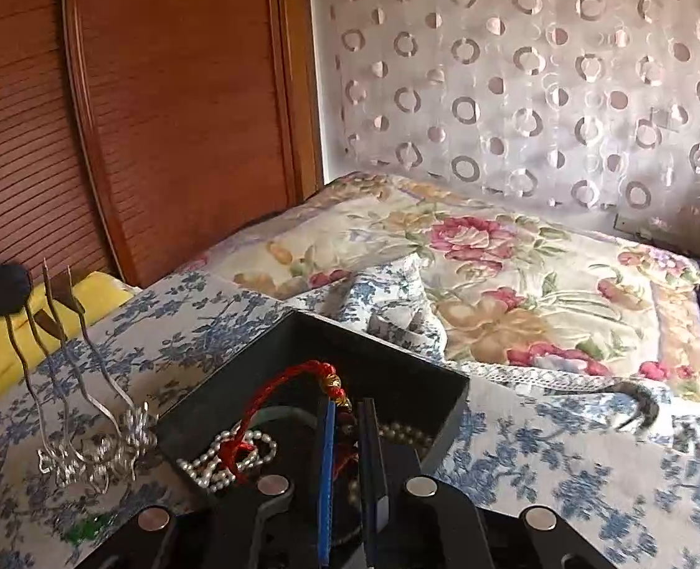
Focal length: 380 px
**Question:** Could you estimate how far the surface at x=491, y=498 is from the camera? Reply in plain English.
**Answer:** Close to 0.184 meters.

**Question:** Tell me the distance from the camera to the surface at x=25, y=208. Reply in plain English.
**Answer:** Close to 0.615 meters.

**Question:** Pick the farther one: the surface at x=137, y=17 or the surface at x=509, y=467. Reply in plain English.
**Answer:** the surface at x=137, y=17

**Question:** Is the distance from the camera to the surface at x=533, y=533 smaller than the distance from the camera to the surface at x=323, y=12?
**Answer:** Yes.

